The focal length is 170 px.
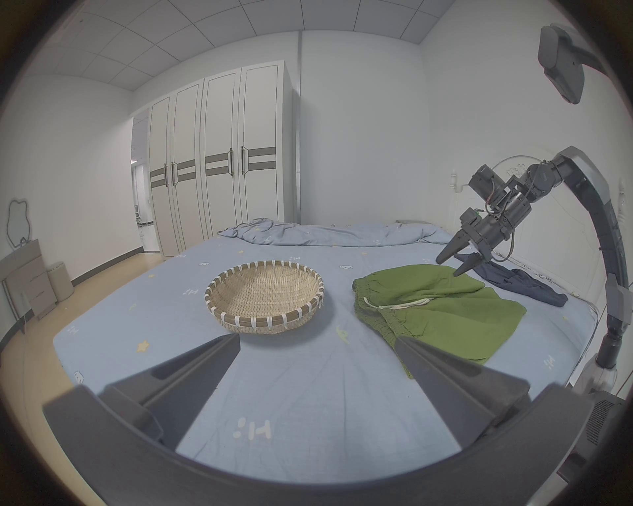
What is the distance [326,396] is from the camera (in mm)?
209

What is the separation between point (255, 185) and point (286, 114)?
0.731 meters

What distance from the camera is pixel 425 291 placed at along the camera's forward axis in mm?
398

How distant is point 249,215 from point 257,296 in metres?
1.177

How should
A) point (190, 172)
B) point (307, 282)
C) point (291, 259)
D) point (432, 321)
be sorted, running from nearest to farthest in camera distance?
point (432, 321)
point (307, 282)
point (291, 259)
point (190, 172)

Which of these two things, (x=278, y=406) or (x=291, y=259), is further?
(x=291, y=259)

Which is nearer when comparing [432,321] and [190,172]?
[432,321]

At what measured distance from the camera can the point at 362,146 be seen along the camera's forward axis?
1669 mm

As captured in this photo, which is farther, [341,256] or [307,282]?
[341,256]

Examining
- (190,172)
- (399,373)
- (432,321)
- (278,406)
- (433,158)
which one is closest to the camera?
(278,406)

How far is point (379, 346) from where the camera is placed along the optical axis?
0.985ft

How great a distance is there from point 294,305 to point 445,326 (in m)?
0.346

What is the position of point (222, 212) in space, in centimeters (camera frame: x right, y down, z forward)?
(-89.3, -37.1, 142.5)

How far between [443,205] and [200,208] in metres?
2.404

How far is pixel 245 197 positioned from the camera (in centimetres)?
137.6

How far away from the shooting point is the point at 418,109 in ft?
4.779

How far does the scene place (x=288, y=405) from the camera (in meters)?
0.192

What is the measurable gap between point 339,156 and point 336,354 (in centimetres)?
190.6

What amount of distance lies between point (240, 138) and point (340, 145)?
3.428 feet

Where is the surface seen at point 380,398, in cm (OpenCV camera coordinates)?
(9.2, 22.0, 20.0)

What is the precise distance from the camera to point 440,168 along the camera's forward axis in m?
1.458

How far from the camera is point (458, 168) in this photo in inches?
45.97

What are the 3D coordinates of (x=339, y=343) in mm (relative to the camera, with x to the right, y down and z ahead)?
(41, 180, 313)
